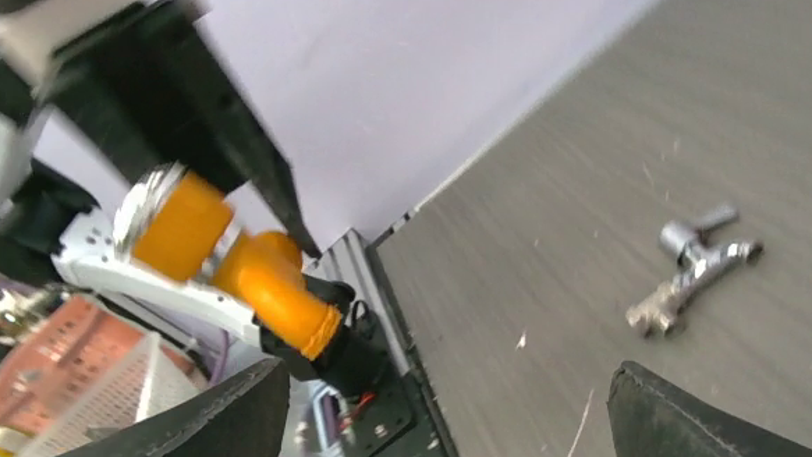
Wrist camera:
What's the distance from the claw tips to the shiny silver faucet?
Roughly 37.2 cm.
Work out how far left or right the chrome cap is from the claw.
Close to 10.4 cm left.
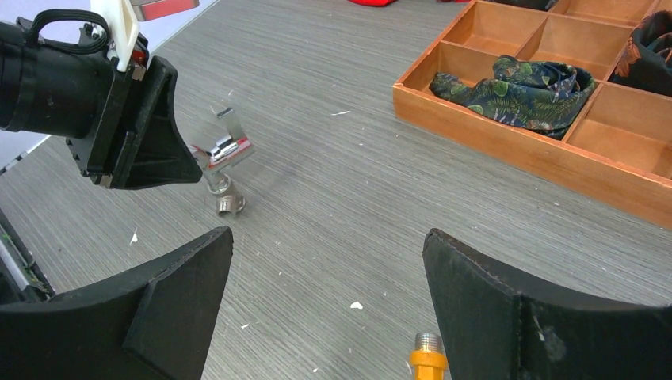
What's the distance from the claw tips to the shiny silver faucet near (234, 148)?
Roughly 21.3 cm.
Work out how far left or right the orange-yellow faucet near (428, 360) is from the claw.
Close to 7.2 cm right.
